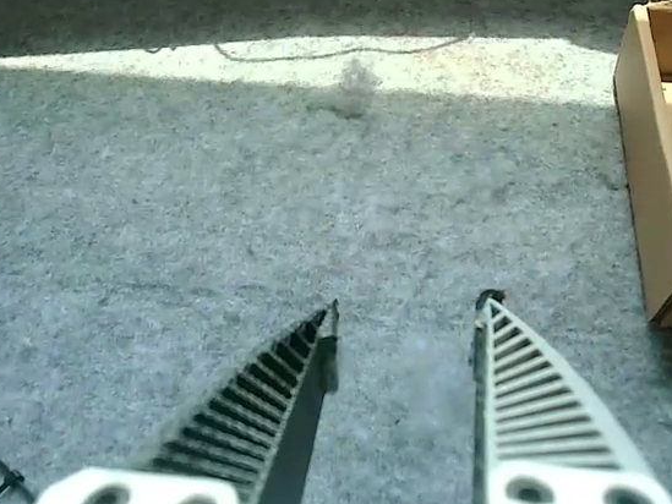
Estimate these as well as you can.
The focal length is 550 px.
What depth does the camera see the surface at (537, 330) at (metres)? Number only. 0.219
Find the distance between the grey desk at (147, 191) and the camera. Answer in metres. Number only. 0.284
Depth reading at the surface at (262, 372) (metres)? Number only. 0.111
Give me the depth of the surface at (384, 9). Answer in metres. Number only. 0.341
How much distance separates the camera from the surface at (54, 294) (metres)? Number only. 0.257
